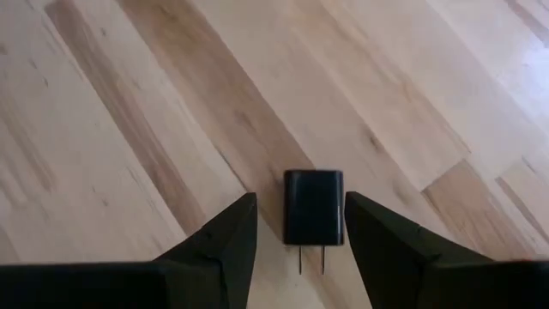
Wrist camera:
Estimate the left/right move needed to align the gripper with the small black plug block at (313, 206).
0.5 cm to the right
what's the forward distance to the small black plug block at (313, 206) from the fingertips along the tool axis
2.6 cm
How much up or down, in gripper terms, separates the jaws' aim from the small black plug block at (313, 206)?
1.7 cm down
